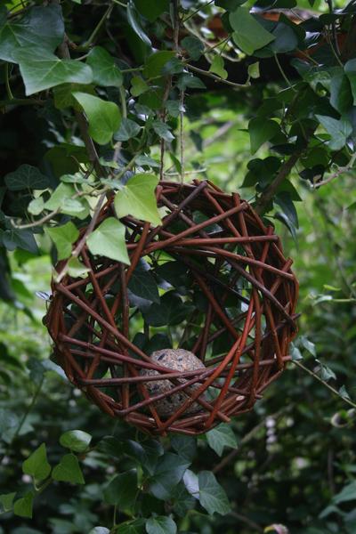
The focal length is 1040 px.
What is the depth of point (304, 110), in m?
1.133
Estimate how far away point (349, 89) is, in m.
1.068
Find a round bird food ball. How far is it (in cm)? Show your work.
Location: (165, 385)
Edge pixels: (171, 415), (175, 349)
Size in pixels = sqrt((175 - 171)^2 + (415 - 349)^2) = 66 px
Actual size ≈ 6.3 cm
Distance from the camera = focal length * actual size / size in pixels = 1040 * 6.3 / 66 = 99.3 cm
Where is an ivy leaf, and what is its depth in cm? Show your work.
Location: (49, 70)
Edge pixels: (16, 61), (92, 76)
Size in pixels = sqrt((92 - 16)^2 + (76 - 61)^2) = 77 px
Actual size ≈ 6.9 cm
Distance from the camera = focal length * actual size / size in pixels = 1040 * 6.9 / 77 = 93.2 cm
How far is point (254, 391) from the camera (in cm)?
100.4
